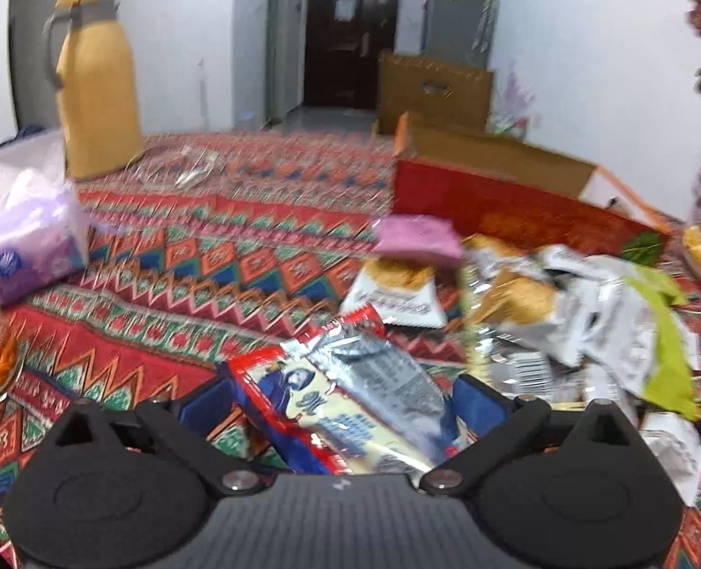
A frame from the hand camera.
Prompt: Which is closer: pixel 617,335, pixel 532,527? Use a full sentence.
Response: From the camera's viewpoint, the closer of pixel 617,335 and pixel 532,527 is pixel 532,527.

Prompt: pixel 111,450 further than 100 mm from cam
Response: no

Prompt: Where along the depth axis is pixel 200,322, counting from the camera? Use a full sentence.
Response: Seen from the camera, pixel 200,322 lies at a depth of 212 mm.

